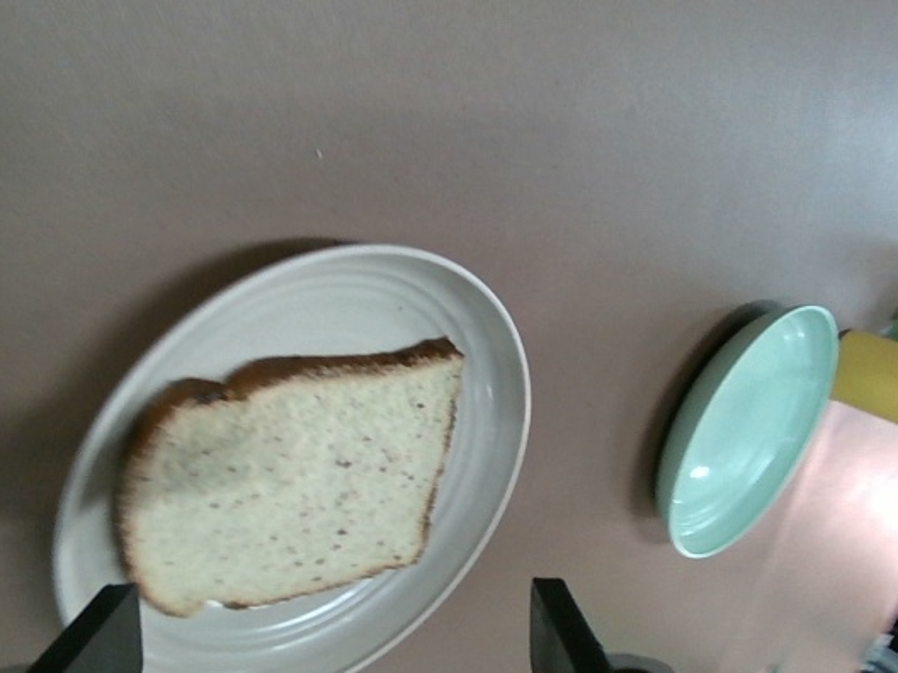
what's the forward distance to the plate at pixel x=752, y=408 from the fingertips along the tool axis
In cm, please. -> Something like 33.3 centimeters.
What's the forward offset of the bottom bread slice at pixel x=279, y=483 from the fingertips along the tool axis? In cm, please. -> The bottom bread slice at pixel x=279, y=483: 8.2 centimeters.
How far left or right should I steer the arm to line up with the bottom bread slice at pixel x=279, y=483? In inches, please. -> Maybe 1.1 inches left.
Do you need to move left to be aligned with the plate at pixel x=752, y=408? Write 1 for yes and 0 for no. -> 0
